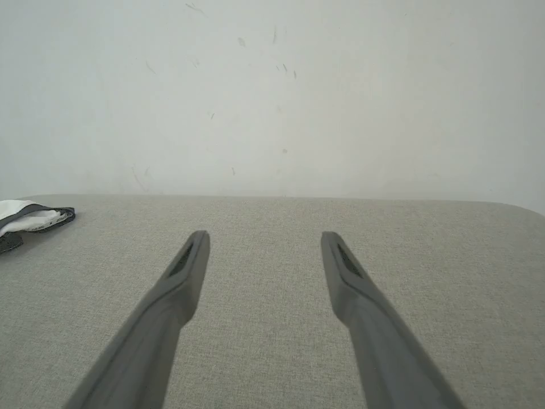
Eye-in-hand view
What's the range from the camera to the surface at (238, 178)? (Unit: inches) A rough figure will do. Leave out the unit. 26
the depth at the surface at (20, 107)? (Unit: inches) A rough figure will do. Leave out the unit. 26
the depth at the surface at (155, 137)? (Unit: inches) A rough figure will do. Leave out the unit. 25
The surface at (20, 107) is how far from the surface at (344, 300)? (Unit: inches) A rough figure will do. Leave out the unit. 36
